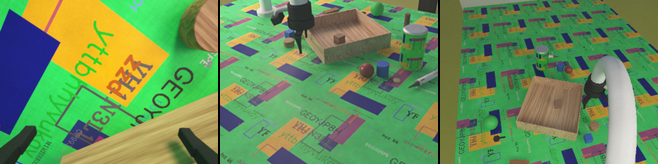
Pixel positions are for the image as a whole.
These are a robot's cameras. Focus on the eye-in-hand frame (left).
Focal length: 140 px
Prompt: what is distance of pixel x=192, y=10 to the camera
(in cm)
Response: 9.9 cm

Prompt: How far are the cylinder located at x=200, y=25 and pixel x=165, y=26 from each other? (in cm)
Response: 2.7 cm

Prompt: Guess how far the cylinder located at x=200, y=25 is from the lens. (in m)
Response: 0.094 m

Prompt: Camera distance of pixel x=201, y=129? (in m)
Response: 0.109 m

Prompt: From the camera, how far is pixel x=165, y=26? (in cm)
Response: 11.5 cm

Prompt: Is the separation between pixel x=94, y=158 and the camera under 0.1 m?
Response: no

